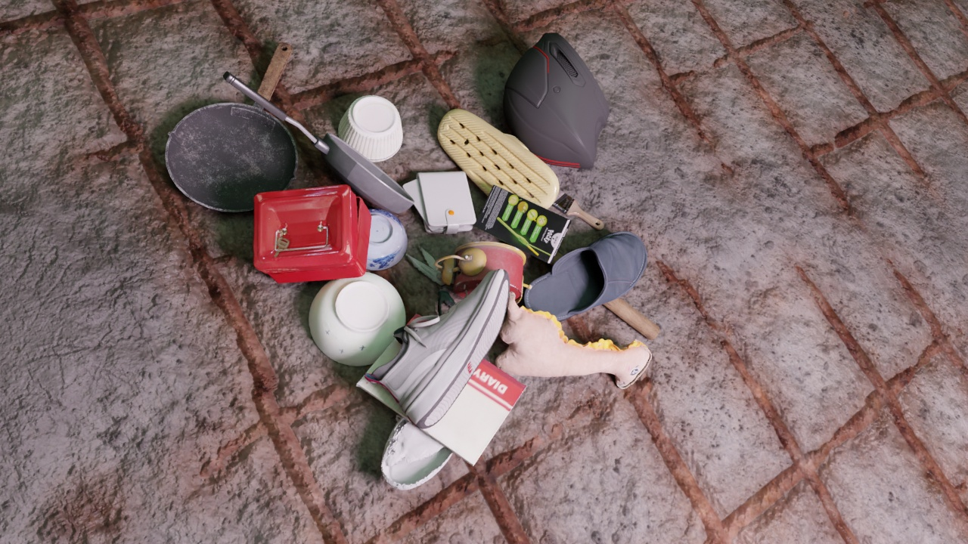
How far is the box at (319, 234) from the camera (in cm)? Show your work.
Opposite edges: (253, 233), (369, 233)
Real span across the view ≈ 17.9 cm
Span in the image = 369 - 253 = 116 px
Focal length ≈ 690 px
Depth = focal length * real span / span in the image = 690 * 17.9 / 116 = 106.5 cm
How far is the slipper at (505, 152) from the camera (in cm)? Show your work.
Opposite edges: (443, 115), (550, 207)
Real span across the view ≈ 25.3 cm
Span in the image = sqrt((550 - 443)^2 + (207 - 115)^2) = 141 px
Depth = focal length * real span / span in the image = 690 * 25.3 / 141 = 123.8 cm
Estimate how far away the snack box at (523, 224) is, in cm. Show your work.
Opposite edges: (483, 206), (561, 242)
Real span across the view ≈ 14.6 cm
Span in the image = sqrt((561 - 483)^2 + (242 - 206)^2) = 86 px
Depth = focal length * real span / span in the image = 690 * 14.6 / 86 = 117.1 cm
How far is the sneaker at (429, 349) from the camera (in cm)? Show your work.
Opposite edges: (502, 270), (404, 414)
Real span across the view ≈ 25.7 cm
Span in the image = sqrt((502 - 404)^2 + (414 - 270)^2) = 174 px
Depth = focal length * real span / span in the image = 690 * 25.7 / 174 = 101.9 cm
